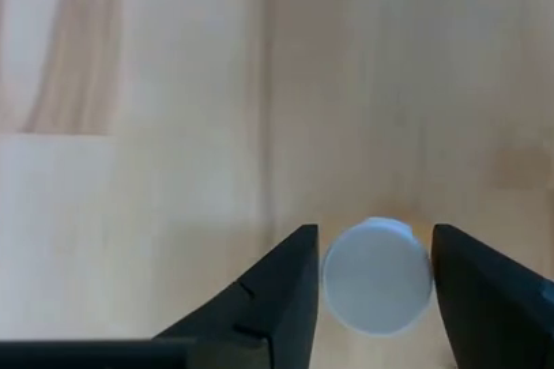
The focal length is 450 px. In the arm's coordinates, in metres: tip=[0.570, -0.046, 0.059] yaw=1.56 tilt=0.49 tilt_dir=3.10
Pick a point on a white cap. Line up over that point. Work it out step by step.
White cap: at (377, 277)
Where the gripper would land: (387, 250)
Gap right in the picture ≈ -0.003 m
Gap up in the picture ≈ -0.005 m
Picture right, in the arm's axes = (cos(yaw), sin(yaw)) = (cos(1.56), sin(1.56)) = (0.011, 1.000)
Picture up, in the arm's axes = (-sin(yaw), cos(yaw)) = (-1.000, 0.011)
Move = gap right × picture right + gap up × picture up = -0.003 × (0.011, 1.000) + (-0.005) × (-1.000, 0.011) = (0.005, -0.003) m
New position = tip + move = (0.570, -0.046) + (0.005, -0.003) = (0.575, -0.049) m
Distance to move = √(0.005² + (-0.003)²) = 0.006 m
Lined up already (within 0.02 m)? 0.006 < 0.02, so yes
